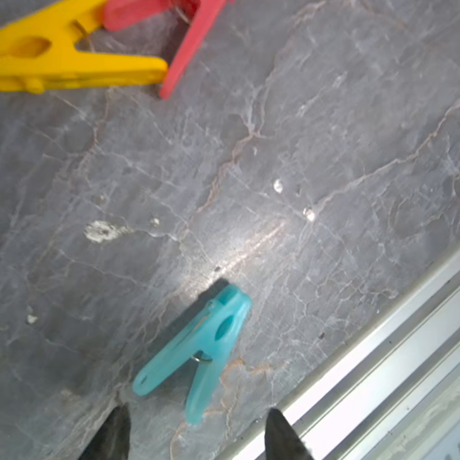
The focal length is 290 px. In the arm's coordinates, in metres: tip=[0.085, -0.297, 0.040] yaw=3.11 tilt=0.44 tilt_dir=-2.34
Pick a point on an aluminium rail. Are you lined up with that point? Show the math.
Aluminium rail: pixel (402, 358)
Going straight down, the gripper lands at: (172, 371)
Offset right in the image: about 0.126 m
Offset up in the image: about -0.011 m, after correcting for the viewing angle (in raw pixels, the point is above the landing spot)
Image right, in the arm's axes = (cos(yaw), sin(yaw)) = (cos(3.11), sin(3.11)) = (-1.000, 0.032)
Image up, in the arm's axes = (-sin(yaw), cos(yaw)) = (-0.032, -1.000)
Move = offset right * image right + offset up * image up = 0.126 * (-1.000, 0.032) + (-0.011) * (-0.032, -1.000) = (-0.126, 0.015) m
Target = tip + move = (0.085, -0.297) + (-0.126, 0.015) = (-0.041, -0.282) m
Distance to move = sqrt((-0.126)^2 + 0.015^2) = 0.127 m
Lined up (within 0.02 m)? 0.127 >= 0.02, so no
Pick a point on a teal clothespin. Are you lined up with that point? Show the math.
Teal clothespin: pixel (194, 353)
Going straight down, the gripper lands at: (172, 371)
Offset right in the image: about 0.007 m
Offset up in the image: about 0.012 m
Image right, in the arm's axes = (cos(yaw), sin(yaw)) = (cos(3.11), sin(3.11)) = (-1.000, 0.032)
Image up, in the arm's axes = (-sin(yaw), cos(yaw)) = (-0.032, -1.000)
Move = offset right * image right + offset up * image up = 0.007 * (-1.000, 0.032) + 0.012 * (-0.032, -1.000) = (-0.007, -0.012) m
Target = tip + move = (0.085, -0.297) + (-0.007, -0.012) = (0.078, -0.309) m
Distance to move = sqrt((-0.007)^2 + (-0.012)^2) = 0.014 m
Lined up (within 0.02 m)? 0.014 < 0.02, so yes
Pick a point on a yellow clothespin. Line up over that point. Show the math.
Yellow clothespin: pixel (59, 58)
Going straight down, the gripper lands at: (172, 371)
Offset right in the image: about -0.035 m
Offset up in the image: about 0.106 m
Image right, in the arm's axes = (cos(yaw), sin(yaw)) = (cos(3.11), sin(3.11)) = (-1.000, 0.032)
Image up, in the arm's axes = (-sin(yaw), cos(yaw)) = (-0.032, -1.000)
Move = offset right * image right + offset up * image up = -0.035 * (-1.000, 0.032) + 0.106 * (-0.032, -1.000) = (0.032, -0.107) m
Target = tip + move = (0.085, -0.297) + (0.032, -0.107) = (0.117, -0.404) m
Distance to move = sqrt(0.032^2 + (-0.107)^2) = 0.112 m
Lined up before the move (within 0.02 m)? 0.112 >= 0.02, so no
